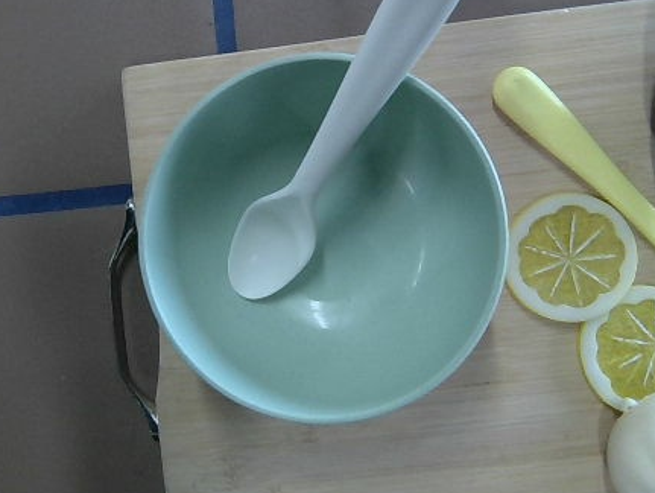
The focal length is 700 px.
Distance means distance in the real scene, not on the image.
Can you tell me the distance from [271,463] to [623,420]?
0.521 feet

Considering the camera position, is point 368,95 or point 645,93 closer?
point 368,95

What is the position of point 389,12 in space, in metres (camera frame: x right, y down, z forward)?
(0.021, -0.079, 0.236)

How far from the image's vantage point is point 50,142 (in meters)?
0.346

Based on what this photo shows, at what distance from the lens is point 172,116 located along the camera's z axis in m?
0.329

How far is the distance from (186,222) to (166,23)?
119 mm

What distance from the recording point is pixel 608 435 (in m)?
0.330

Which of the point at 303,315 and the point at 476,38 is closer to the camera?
the point at 303,315

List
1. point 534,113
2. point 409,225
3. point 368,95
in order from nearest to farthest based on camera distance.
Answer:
point 368,95 < point 409,225 < point 534,113

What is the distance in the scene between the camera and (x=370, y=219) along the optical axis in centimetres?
30.5

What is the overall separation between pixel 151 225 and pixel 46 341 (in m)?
0.123

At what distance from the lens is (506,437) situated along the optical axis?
0.330 metres

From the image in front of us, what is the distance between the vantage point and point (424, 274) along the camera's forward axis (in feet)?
0.954

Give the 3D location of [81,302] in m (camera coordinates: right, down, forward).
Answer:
(-0.123, 0.028, 0.347)

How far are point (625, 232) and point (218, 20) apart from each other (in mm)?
218

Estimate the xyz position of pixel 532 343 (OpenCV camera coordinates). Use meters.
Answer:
(0.094, 0.044, 0.329)

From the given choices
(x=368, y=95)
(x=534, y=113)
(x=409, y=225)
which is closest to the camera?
(x=368, y=95)

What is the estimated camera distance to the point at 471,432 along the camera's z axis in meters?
0.330

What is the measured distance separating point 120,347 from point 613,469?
234mm

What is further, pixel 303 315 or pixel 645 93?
pixel 645 93

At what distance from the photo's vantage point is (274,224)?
0.292 metres

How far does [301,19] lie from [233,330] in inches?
6.20

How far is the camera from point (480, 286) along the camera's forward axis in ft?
0.858
